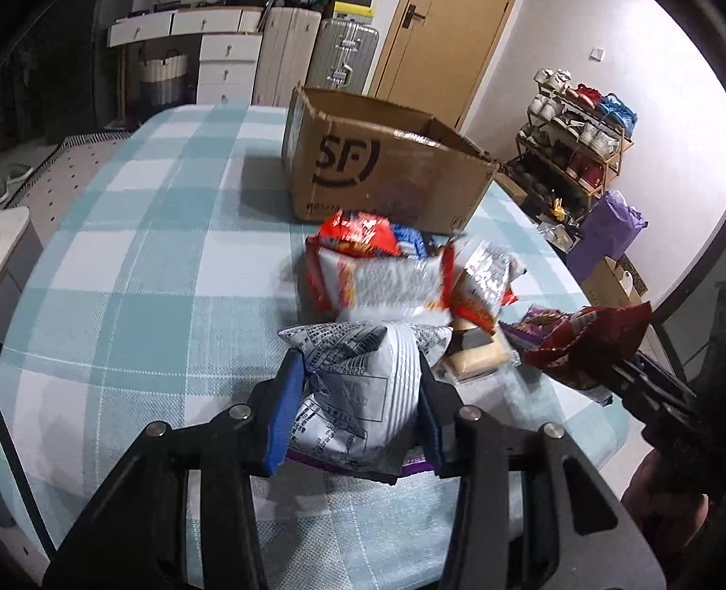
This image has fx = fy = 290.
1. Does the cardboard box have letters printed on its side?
Yes, the box has the letters SF printed on its side.
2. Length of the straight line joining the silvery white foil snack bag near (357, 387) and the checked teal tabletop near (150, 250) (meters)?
Around 0.218 m
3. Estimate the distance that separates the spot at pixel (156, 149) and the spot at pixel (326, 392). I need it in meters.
Around 0.418 m
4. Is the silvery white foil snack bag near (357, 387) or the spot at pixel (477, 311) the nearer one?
The silvery white foil snack bag near (357, 387)
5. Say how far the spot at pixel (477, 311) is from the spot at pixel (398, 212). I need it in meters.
Around 0.139 m
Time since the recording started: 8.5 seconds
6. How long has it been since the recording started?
8.5 seconds
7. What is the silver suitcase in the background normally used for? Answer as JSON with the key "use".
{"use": "carrying clothes and belongings when travelling"}
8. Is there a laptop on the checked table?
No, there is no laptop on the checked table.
